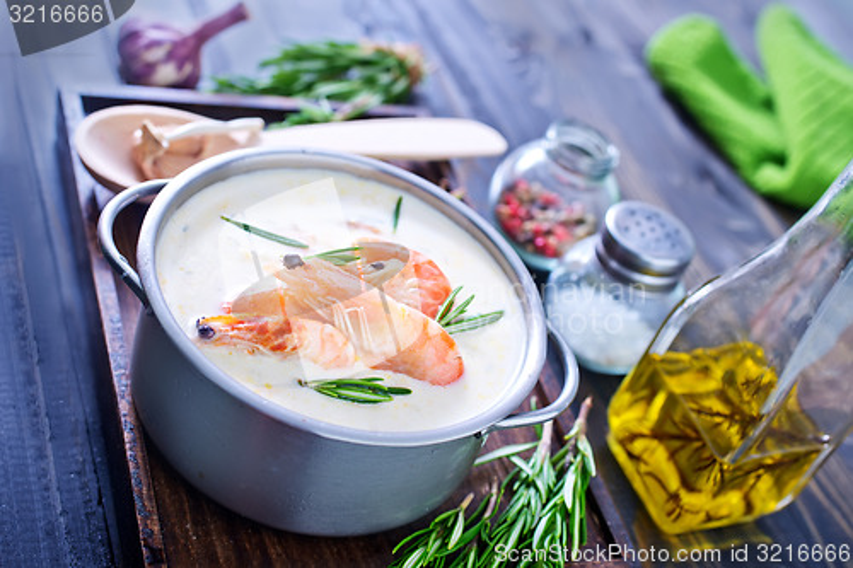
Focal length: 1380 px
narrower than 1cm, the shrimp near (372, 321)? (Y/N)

N.

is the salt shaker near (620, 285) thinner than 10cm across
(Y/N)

Y.

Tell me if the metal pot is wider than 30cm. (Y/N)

N.

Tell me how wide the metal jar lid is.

4.3cm.

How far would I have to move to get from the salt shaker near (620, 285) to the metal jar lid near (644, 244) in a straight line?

2.2cm.

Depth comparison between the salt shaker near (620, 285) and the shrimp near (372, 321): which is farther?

The salt shaker.

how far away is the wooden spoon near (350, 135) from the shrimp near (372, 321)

16.6cm.

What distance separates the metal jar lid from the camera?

63.7cm.

